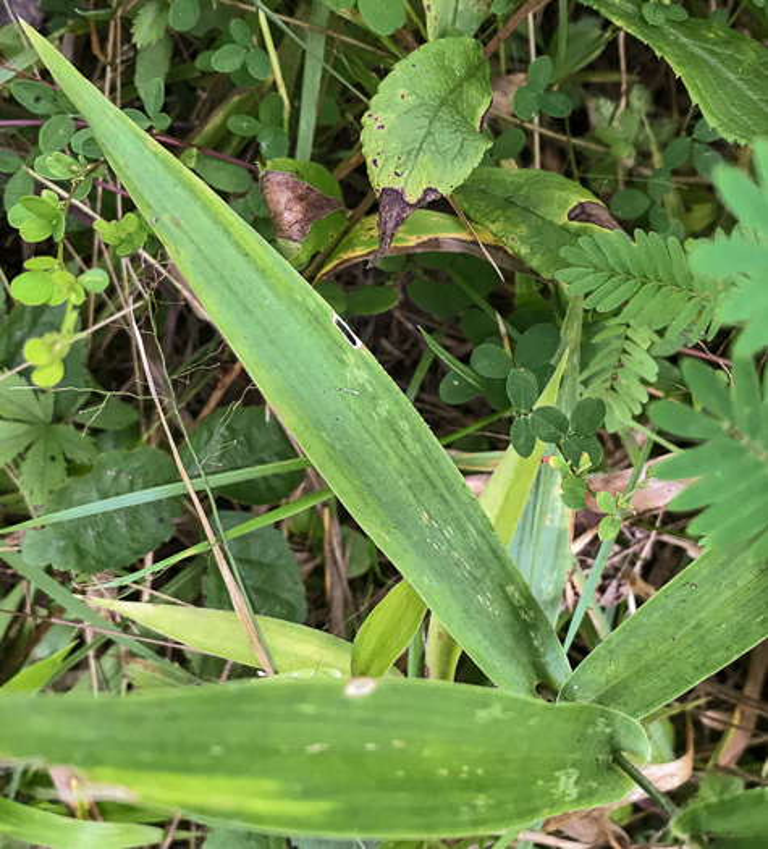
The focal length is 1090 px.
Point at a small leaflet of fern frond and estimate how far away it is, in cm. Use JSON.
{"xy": [747, 398], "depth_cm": 18.4}
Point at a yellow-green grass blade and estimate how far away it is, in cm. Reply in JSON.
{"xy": [333, 401], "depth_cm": 22.0}
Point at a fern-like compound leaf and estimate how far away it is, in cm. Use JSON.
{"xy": [641, 282], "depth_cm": 22.9}
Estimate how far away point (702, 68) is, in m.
0.24
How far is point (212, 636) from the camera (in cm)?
24.5
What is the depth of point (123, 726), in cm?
17.5
